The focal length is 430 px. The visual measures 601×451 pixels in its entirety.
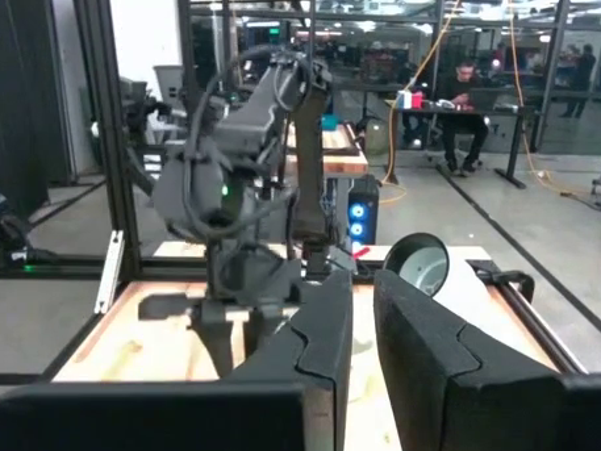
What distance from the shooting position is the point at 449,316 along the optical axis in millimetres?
78

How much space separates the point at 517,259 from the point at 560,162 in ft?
7.912

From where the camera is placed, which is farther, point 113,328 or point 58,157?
point 58,157

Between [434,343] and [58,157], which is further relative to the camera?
[58,157]

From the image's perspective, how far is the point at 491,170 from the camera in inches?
173.46

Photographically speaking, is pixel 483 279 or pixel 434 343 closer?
pixel 434 343

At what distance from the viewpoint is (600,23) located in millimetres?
3581

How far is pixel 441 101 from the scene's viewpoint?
3.592 m

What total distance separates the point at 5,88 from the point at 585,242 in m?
4.069

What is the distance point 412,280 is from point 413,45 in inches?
153.84

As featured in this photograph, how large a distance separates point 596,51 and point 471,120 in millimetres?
1299

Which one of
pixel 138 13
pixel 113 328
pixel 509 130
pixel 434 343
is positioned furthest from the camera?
pixel 509 130

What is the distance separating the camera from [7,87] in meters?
2.996

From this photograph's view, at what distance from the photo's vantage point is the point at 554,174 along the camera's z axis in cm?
416.6

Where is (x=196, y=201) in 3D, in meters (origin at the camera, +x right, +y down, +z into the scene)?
(-0.087, -0.020, 0.371)

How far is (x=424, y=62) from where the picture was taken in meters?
3.768

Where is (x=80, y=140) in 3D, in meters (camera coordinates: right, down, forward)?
(-1.841, -0.721, 3.724)

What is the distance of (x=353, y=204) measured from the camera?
2.425m

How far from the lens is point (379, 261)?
2.919ft

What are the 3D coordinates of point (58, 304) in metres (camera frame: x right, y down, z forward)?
(-1.121, 0.367, 2.065)

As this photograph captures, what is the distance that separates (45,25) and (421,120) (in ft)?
10.456

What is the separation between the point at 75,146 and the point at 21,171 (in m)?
0.601

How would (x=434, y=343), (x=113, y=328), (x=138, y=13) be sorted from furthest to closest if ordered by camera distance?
(x=138, y=13), (x=113, y=328), (x=434, y=343)
